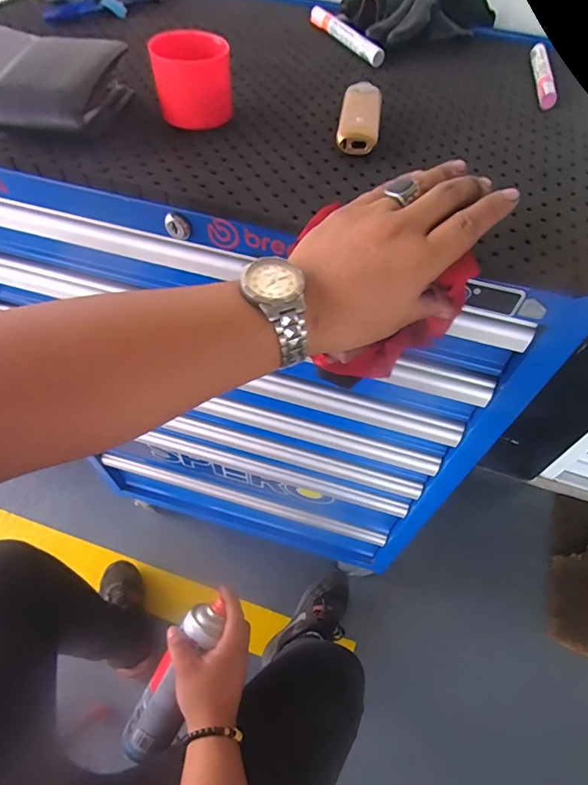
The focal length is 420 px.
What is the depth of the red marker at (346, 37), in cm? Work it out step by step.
Edges: (311, 10), (383, 61)
True span across the view ≈ 10.1 cm
Span in pixels = √((383 - 311)² + (61 - 10)²) = 88 px
Depth = focal length × true span / span in pixels = 420 × 10.1 / 88 = 48.2 cm
